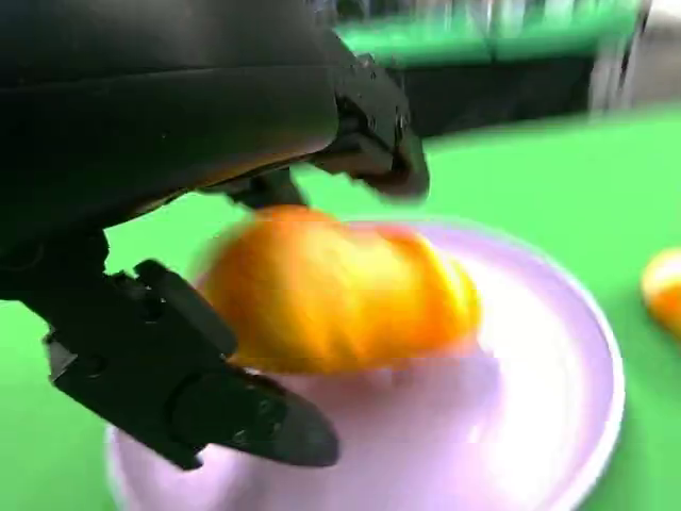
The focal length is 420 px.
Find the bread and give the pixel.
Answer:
(342,299)

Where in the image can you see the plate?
(553, 426)

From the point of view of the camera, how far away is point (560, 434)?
155 mm

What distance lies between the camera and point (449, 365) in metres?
0.196
